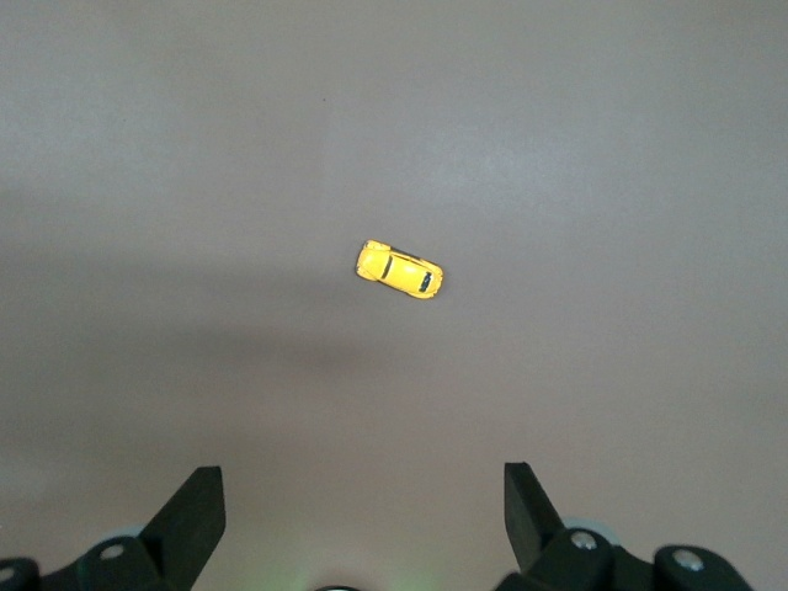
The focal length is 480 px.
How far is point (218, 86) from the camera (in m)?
0.579
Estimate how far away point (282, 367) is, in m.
0.637
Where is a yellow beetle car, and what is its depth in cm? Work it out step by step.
Location: (403, 271)
Opposite edges: (360, 255), (440, 285)
Size in the image = sqrt((440 - 360)^2 + (285 - 255)^2) = 85 px
Physical size ≈ 10.3 cm
Distance = focal length * physical size / size in the image = 480 * 10.3 / 85 = 58.2 cm
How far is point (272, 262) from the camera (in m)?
0.613
